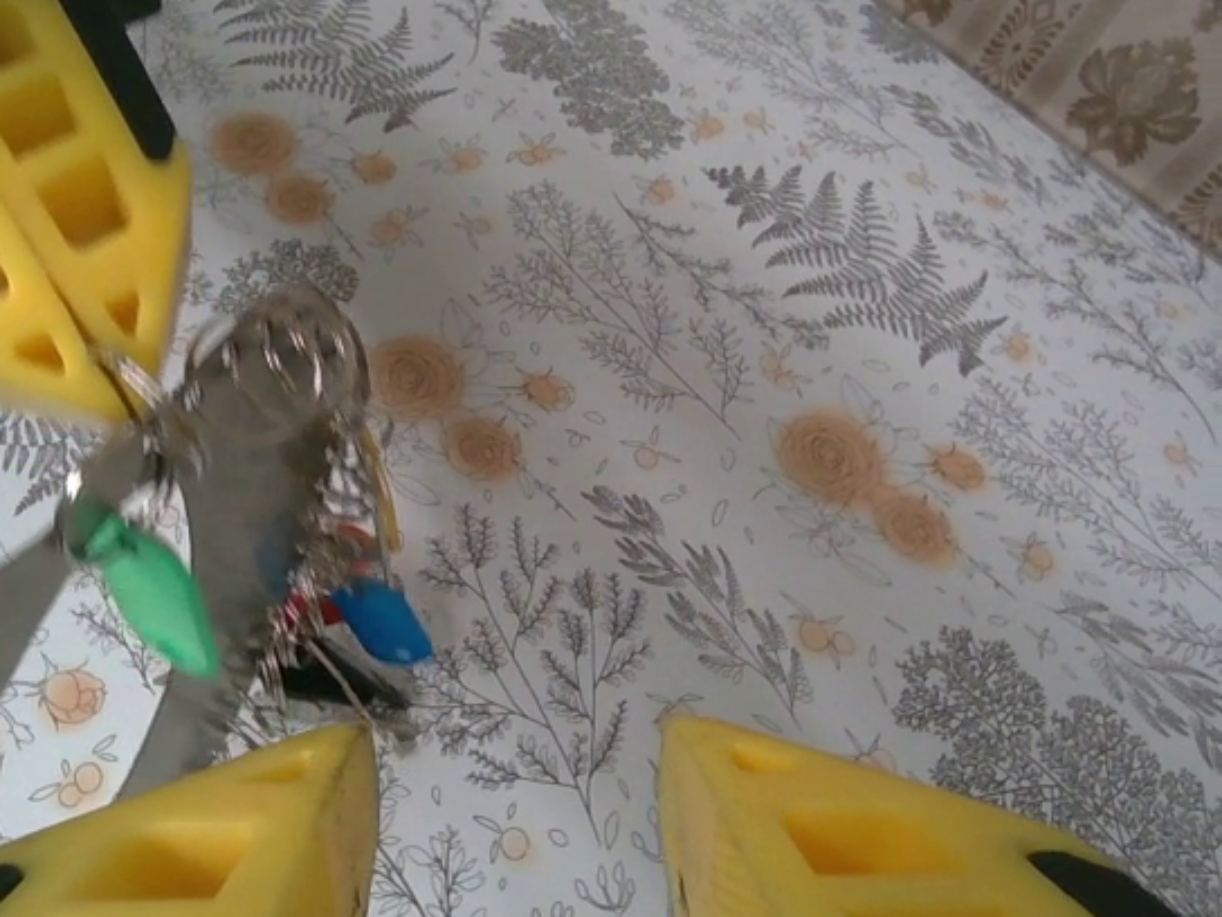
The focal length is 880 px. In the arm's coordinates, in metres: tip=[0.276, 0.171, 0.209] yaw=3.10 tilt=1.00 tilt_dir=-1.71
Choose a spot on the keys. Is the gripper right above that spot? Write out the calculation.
Keys: at (156, 589)
Going straight down, the gripper lands at: (419, 897)
Offset right in the image ~ -0.054 m
Offset up in the image ~ 0.036 m
Image right, in the arm's axes = (cos(yaw), sin(yaw)) = (cos(3.10), sin(3.10)) = (-0.999, 0.042)
Image up, in the arm's axes = (-sin(yaw), cos(yaw)) = (-0.042, -0.999)
Move = offset right * image right + offset up * image up = -0.054 * (-0.999, 0.042) + 0.036 * (-0.042, -0.999) = (0.052, -0.038) m
New position = tip + move = (0.276, 0.171) + (0.052, -0.038) = (0.328, 0.133) m
Length of the move = sqrt(0.052**2 + (-0.038)**2) = 0.064 m
Lined up (within 0.02 m)? 0.064 >= 0.02, so no
